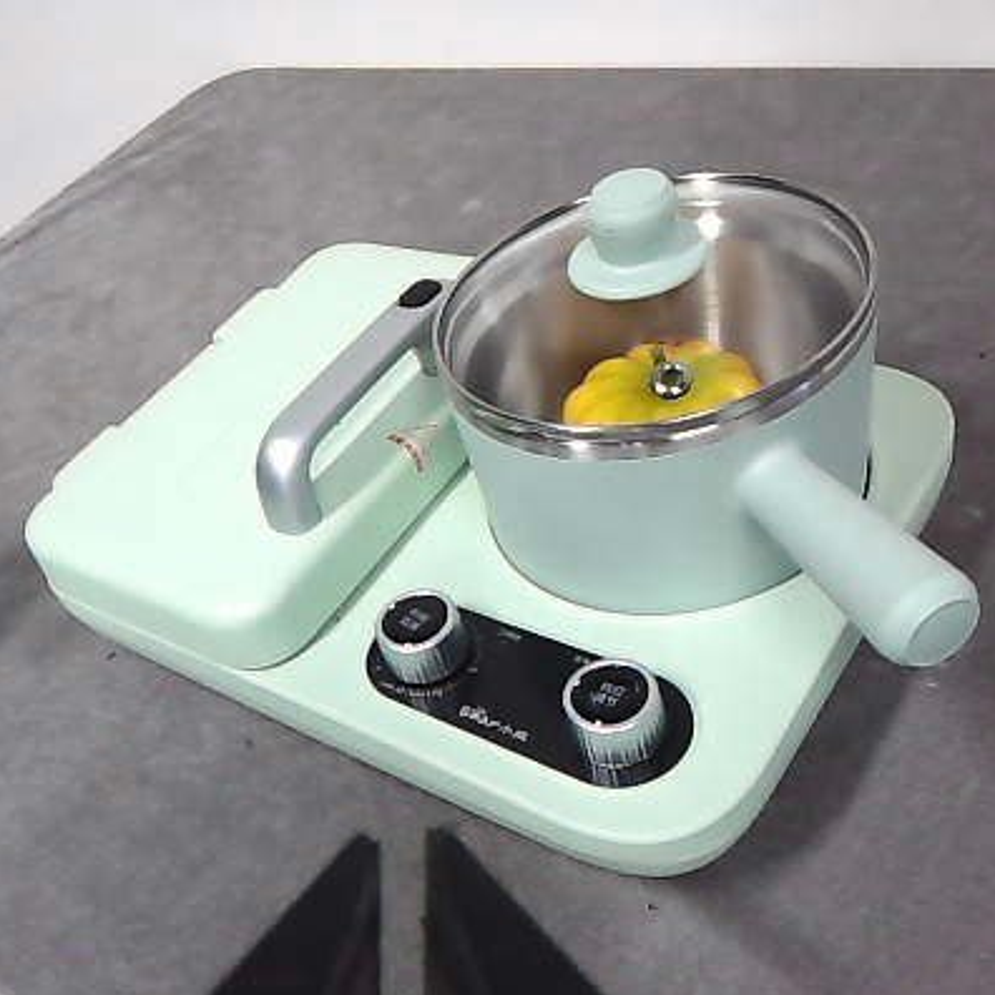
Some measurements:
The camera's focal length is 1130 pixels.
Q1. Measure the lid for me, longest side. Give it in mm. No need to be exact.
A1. 156 mm

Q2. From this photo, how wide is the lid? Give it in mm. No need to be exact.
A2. 100 mm

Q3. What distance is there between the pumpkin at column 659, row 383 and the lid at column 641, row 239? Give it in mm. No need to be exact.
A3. 53 mm

